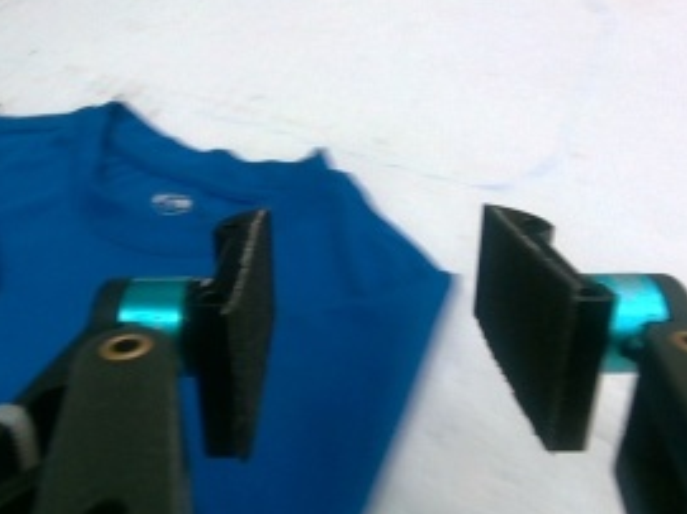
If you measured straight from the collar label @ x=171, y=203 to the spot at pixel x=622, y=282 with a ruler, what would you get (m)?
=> 0.196 m
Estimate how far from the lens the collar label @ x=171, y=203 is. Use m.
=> 0.238 m
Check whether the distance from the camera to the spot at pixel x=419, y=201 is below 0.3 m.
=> Yes
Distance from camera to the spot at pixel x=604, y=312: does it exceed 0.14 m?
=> No
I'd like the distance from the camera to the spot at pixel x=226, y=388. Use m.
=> 0.081 m
